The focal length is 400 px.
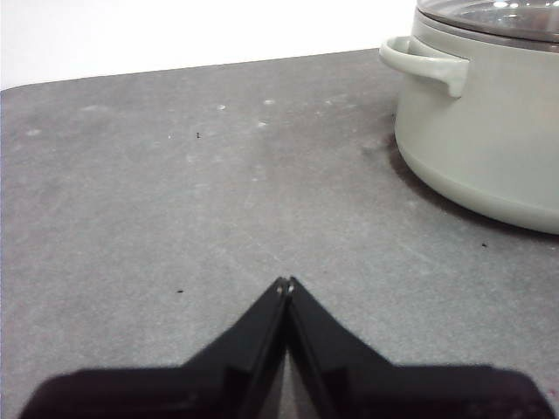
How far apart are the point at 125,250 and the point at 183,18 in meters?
0.487

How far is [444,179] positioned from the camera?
0.989 ft

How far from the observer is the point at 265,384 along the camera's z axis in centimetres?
8.8

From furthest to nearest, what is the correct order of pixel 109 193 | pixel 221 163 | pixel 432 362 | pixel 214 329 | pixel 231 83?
pixel 231 83 > pixel 221 163 > pixel 109 193 > pixel 214 329 > pixel 432 362

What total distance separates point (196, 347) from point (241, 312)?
35 millimetres

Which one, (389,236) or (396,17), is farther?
(396,17)

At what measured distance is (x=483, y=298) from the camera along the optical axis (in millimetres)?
251

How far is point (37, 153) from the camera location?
443mm

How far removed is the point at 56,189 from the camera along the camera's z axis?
0.378 meters

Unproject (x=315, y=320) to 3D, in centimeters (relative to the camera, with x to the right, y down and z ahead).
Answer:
(0.7, 2.7, 9.7)

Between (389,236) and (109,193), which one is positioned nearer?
(389,236)

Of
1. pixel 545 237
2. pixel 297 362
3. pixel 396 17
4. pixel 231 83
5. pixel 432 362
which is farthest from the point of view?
pixel 396 17

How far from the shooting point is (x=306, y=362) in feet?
0.289

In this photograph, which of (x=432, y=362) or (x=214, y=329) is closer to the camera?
(x=432, y=362)

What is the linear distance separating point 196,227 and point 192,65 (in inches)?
18.20

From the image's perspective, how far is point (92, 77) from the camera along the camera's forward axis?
2.190 feet

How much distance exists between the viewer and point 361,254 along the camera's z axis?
289 mm

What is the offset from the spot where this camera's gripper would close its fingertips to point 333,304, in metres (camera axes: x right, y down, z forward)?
(0.029, 0.031, 0.131)

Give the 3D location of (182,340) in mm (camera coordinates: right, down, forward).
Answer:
(-62, 78, 236)

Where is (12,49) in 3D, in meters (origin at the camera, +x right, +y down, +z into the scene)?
(-0.429, -0.252, 0.621)

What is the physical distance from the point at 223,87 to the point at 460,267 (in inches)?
17.46

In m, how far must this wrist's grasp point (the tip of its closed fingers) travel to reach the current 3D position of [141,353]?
0.147

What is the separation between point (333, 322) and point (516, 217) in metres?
0.231

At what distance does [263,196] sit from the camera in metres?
0.355

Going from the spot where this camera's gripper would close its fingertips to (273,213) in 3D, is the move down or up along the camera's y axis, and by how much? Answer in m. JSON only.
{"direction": "up", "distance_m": 0.027}

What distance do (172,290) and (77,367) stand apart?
70mm

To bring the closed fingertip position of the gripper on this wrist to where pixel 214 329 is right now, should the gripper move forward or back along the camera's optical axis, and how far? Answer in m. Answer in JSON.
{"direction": "forward", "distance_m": 0.119}
